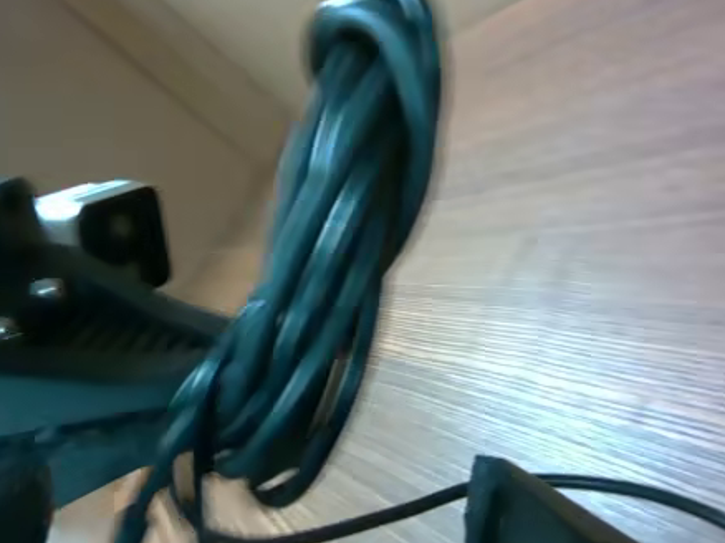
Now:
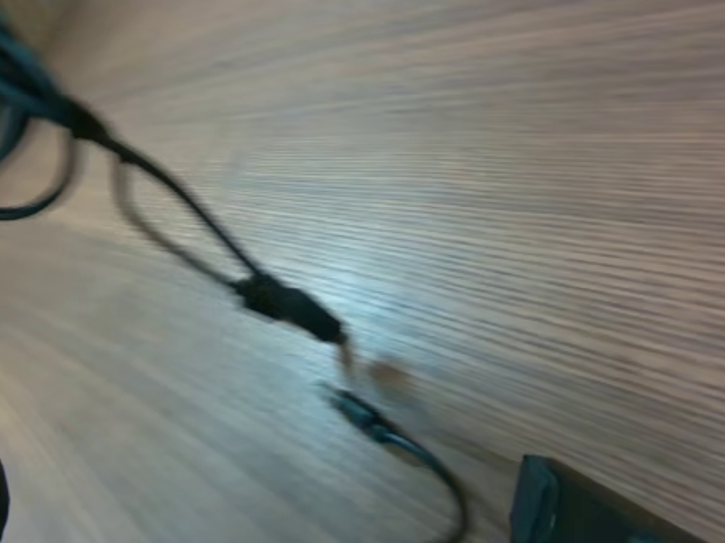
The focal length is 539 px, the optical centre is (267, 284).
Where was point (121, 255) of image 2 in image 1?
[415, 380]
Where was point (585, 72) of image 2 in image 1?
out of view
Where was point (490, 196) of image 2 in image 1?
out of view
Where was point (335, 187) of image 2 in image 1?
out of view
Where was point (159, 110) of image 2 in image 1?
[430, 224]
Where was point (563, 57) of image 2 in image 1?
out of view
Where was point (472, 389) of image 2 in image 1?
out of view
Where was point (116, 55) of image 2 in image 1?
hidden
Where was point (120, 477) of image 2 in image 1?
out of view
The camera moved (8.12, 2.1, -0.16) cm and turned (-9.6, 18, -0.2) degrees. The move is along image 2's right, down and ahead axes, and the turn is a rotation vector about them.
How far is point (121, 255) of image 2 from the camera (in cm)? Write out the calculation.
Match in image 1: (415, 380)
Lens distortion: small
Without the rotation = (415, 380) rotated by (9.6, -18, 0.2) degrees = (241, 286)
Parallax in x = 241 - 121 = 120 px
Pixels from centre = 241 - 267 = -26 px
Depth = (focal length * move right - pixels from centre * move ahead) / parallax = (539 * 8.12 - (-26) * (-0.16)) / 120 = (4376.68 - 4.16) / 120 = 4372.52 / 120 = 36.4 cm
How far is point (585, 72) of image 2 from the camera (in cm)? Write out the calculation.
Match in image 1: out of view, so can't triangulate
Estimated depth: about 20.6 cm
